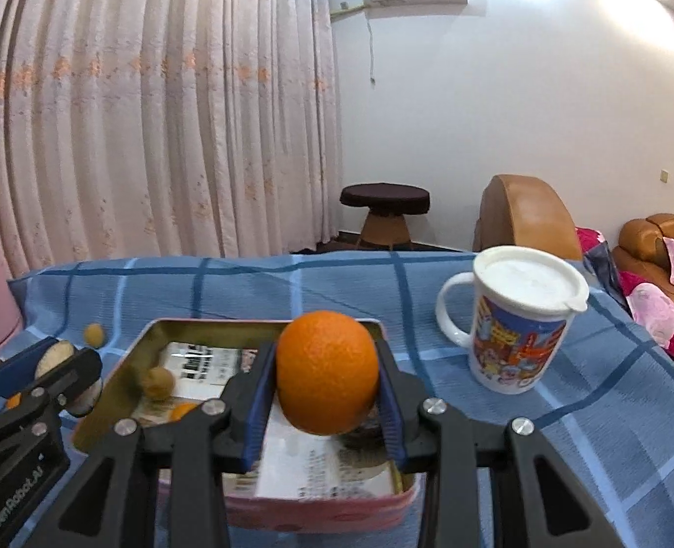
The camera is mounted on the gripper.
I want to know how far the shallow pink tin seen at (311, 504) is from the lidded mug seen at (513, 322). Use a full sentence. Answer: The real-world distance between the shallow pink tin seen at (311, 504) and the lidded mug seen at (513, 322) is approximately 16.4cm.
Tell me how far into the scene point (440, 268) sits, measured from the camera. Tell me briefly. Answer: The depth of point (440, 268) is 30.2cm.
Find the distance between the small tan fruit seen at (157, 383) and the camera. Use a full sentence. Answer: The photo places the small tan fruit seen at (157, 383) at a depth of 19.3cm.
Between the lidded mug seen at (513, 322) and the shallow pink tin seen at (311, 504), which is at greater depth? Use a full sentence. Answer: Between the lidded mug seen at (513, 322) and the shallow pink tin seen at (311, 504), the object deeper in the scene is the lidded mug.
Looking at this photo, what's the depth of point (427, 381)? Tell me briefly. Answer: The depth of point (427, 381) is 23.1cm.
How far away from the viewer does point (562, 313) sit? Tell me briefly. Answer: From the lens, point (562, 313) is about 15.8cm away.
